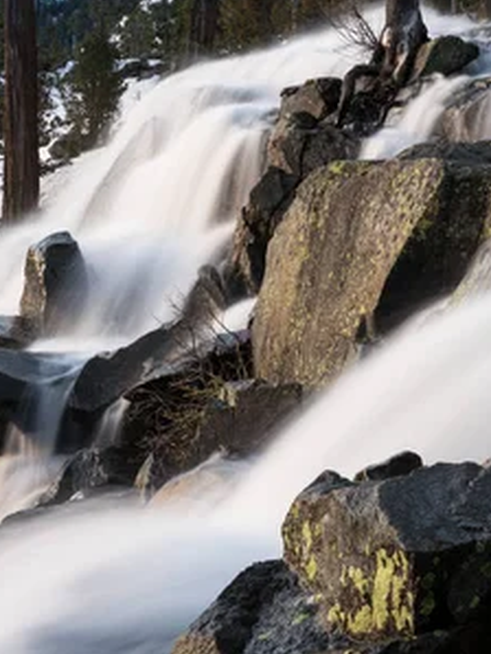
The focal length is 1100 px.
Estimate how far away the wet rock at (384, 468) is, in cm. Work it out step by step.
Edge pixels: (354, 481), (419, 454)
True span ≈ 25.8 cm
Span in pixels = √((419 - 354)² + (481 - 454)²) = 70 px
Depth = focal length × true span / span in pixels = 1100 × 25.8 / 70 = 405.4 cm
